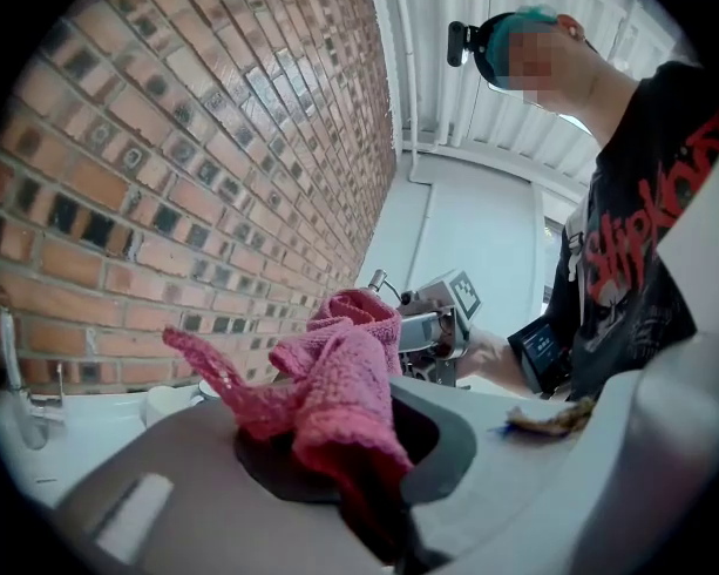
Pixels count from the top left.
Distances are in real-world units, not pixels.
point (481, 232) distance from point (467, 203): 1 foot
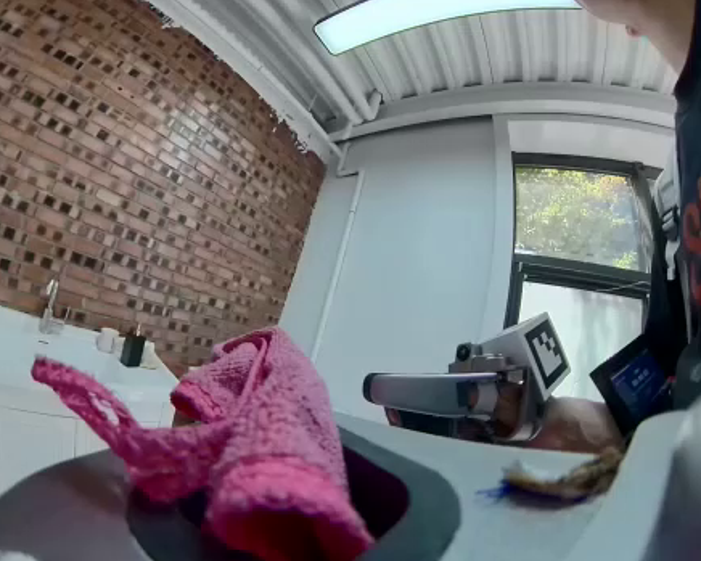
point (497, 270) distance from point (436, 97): 5 feet
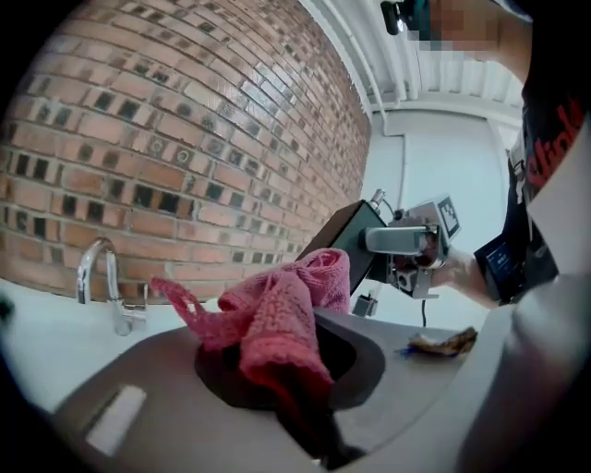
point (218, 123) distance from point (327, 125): 2 feet
